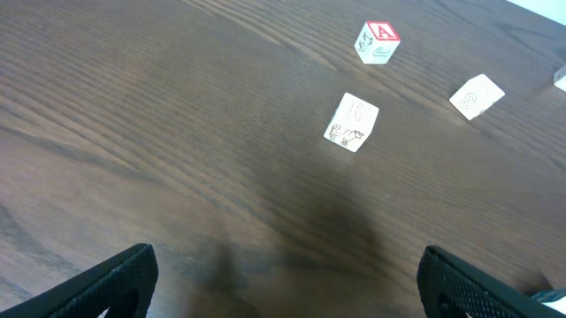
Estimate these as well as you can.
Query: Is it untrue that the block at [350, 126] is not right of the cube at [480, 93]?
Result: no
Query: Which direction, left or right as seen in the image, should the cube at [480, 93] be nudged to get it farther from the block at [350, 126]?
Result: right
